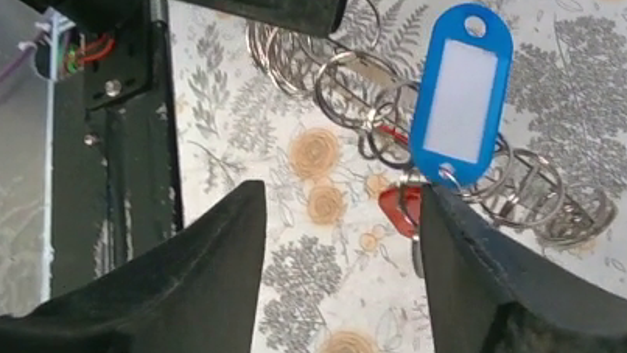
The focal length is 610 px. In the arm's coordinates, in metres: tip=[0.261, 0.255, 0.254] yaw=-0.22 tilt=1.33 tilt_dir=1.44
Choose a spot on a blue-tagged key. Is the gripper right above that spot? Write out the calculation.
Blue-tagged key: pixel (469, 59)
Going straight down, the gripper lands at: (490, 319)
Offset right in the picture ≈ 0.035 m, after correcting for the viewing angle (in raw pixels, the point is left of the landing spot)
Offset up in the picture ≈ 0.028 m
Picture right, in the arm's axes = (cos(yaw), sin(yaw)) = (cos(-0.22), sin(-0.22)) = (0.976, -0.218)
Picture up, in the arm's axes = (-sin(yaw), cos(yaw)) = (0.218, 0.976)
Move = offset right · picture right + offset up · picture up = 0.035 · (0.976, -0.218) + 0.028 · (0.218, 0.976) = (0.040, 0.020) m
Goal = tip + move = (0.261, 0.255) + (0.040, 0.020) = (0.301, 0.275) m
Length of the move = √(0.040² + 0.020²) = 0.045 m
Lined up (within 0.02 m)? 0.045 ≥ 0.02, so no
